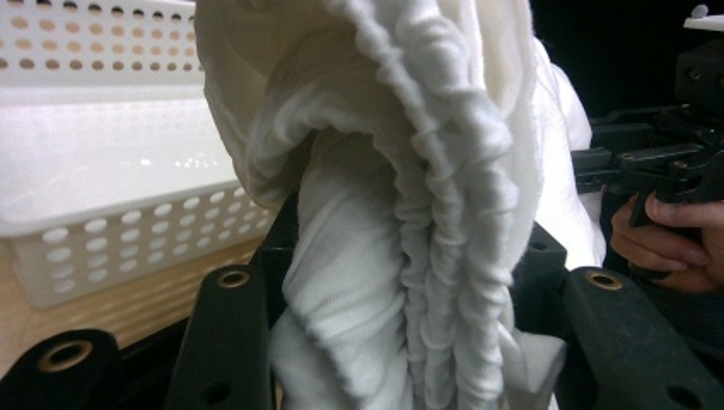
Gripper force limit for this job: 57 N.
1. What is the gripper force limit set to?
57 N
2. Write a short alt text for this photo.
A gripper holds a bunched white cloth with gathered edges near a plastic basket.
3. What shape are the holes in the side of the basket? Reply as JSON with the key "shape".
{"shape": "round"}
4. What distance is the spot at (437, 286) from the camera at (millimeters)? No need to be exact. Spell it out.
Sixty-three millimetres.
5. i need the depth for the white basket at (103, 171)
I need it in millimeters. No need to be exact. Spell it out.
Two hundred seventy-four millimetres.
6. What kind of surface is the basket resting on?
A light tan, wood-like surface
